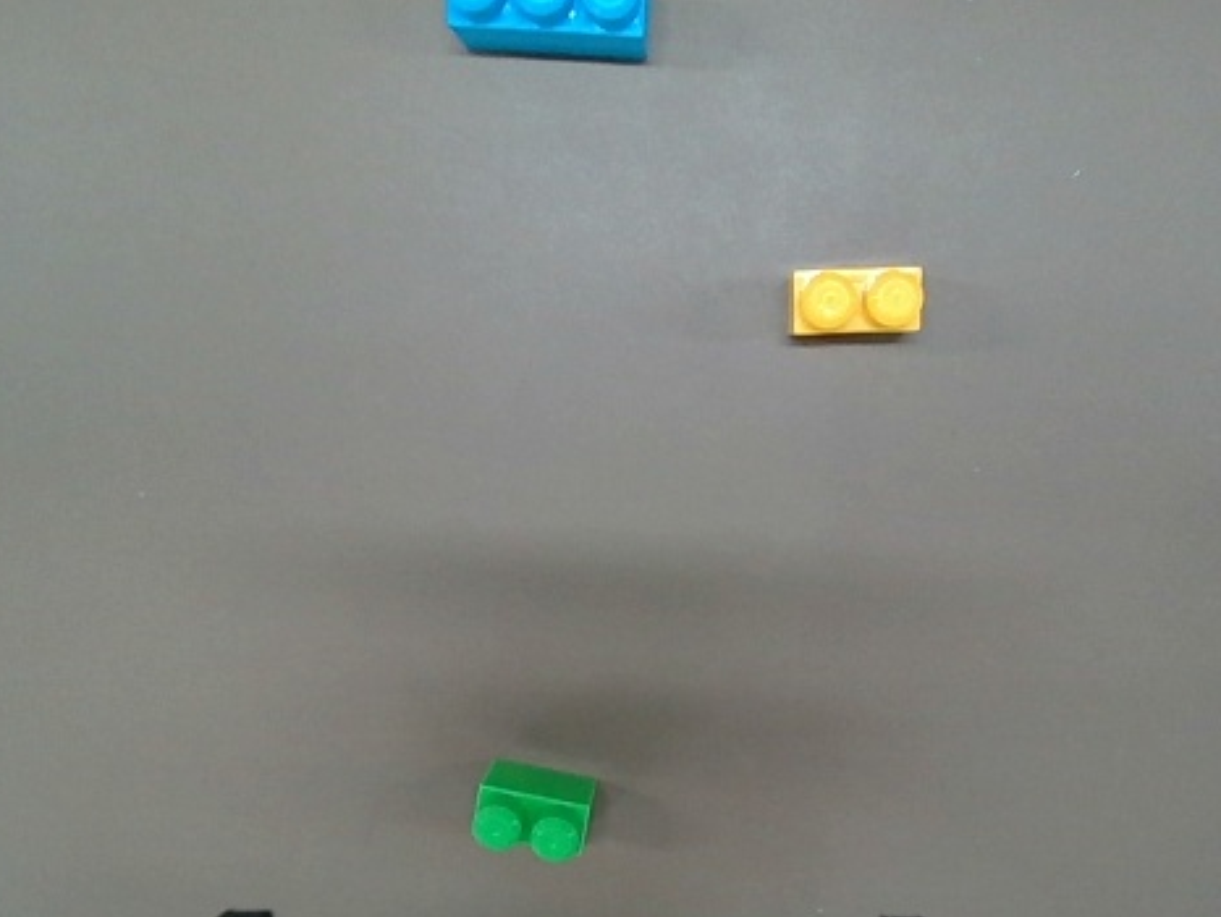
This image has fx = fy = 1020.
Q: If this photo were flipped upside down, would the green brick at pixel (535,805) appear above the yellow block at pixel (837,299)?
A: Yes.
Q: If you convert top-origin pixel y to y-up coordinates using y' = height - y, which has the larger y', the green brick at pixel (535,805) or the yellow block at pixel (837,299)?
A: The yellow block.
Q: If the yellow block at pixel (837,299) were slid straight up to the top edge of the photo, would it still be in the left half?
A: No.
